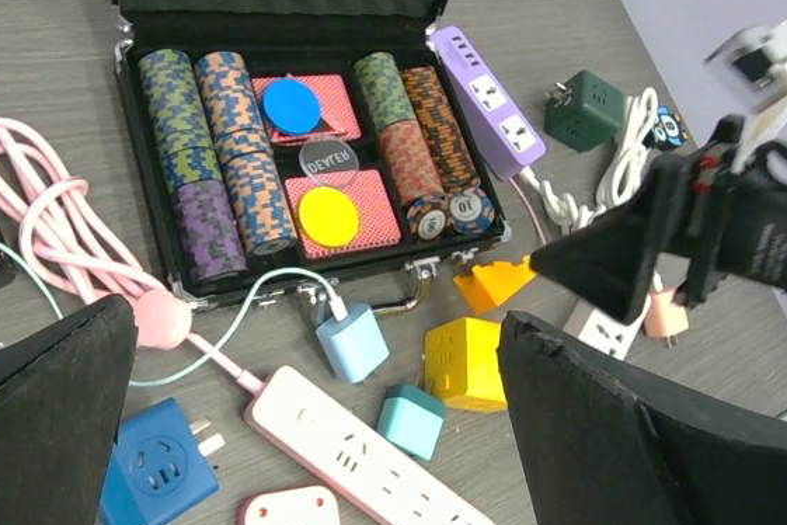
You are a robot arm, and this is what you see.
Question: If motion from the pink adapter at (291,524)'s position to the blue cube socket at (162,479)'s position continued one more equal step, would it end up to the right or left of the blue cube socket?
Answer: left

Question: Is the claim 'the blue cube socket is not on the left side of the photo' correct?
Answer: no

